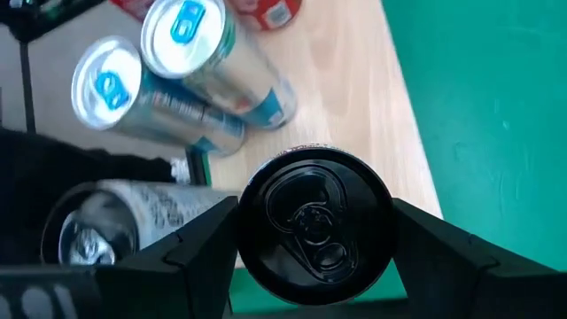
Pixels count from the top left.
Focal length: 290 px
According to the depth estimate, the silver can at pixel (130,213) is 124 mm from the camera.
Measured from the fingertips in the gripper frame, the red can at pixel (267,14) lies 28 mm left, 87 mm up and 184 mm forward.
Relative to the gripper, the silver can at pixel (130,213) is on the left.
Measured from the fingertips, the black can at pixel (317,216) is 12 mm away.
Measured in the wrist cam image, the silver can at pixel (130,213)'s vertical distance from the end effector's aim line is 9 mm down.
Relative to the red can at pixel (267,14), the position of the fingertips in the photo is lower.
